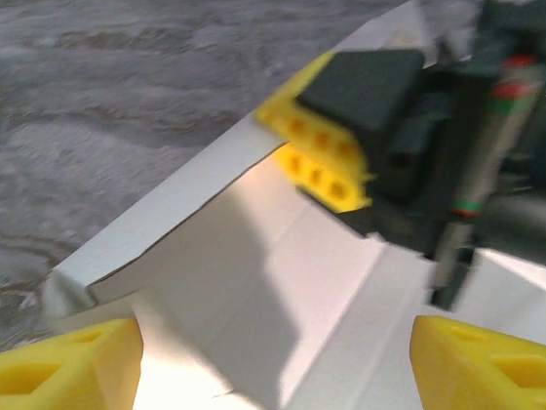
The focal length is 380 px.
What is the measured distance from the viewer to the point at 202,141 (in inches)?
11.21

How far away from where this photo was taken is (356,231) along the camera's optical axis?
0.15m

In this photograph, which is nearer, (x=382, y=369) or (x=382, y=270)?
(x=382, y=369)

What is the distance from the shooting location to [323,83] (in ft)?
0.44

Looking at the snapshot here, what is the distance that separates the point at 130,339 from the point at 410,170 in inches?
3.49

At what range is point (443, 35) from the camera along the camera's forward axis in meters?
0.43

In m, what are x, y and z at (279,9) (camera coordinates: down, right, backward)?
(-0.214, 0.007, -0.412)

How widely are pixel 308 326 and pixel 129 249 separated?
131mm

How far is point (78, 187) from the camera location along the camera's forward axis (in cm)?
24.6

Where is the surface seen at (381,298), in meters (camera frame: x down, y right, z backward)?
(0.056, 0.066, -0.234)

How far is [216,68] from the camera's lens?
1.105ft

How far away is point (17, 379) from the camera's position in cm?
7.1

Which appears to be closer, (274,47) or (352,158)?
(352,158)

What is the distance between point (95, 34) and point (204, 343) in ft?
0.97

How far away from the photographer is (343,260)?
0.24 m

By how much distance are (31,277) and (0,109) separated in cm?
14.3

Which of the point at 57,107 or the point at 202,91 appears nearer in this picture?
the point at 57,107

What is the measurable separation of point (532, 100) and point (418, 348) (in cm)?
6.4

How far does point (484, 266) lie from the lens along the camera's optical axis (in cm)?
25.8

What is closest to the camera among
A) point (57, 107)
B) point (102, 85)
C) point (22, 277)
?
point (22, 277)

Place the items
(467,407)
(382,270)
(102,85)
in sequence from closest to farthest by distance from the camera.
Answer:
(467,407)
(382,270)
(102,85)

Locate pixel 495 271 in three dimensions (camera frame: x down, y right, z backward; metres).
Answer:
(0.045, 0.150, -0.258)

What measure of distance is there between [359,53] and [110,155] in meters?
0.19
